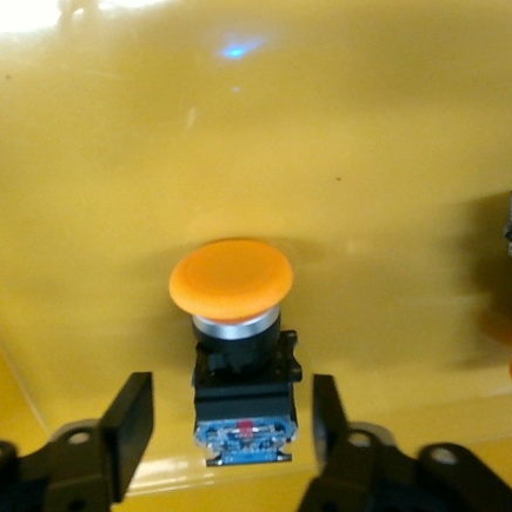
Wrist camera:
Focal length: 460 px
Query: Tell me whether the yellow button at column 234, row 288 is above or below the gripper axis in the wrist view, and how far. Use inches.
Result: up 1.7 in
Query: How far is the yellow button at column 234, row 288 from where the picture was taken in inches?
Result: about 5.6 in
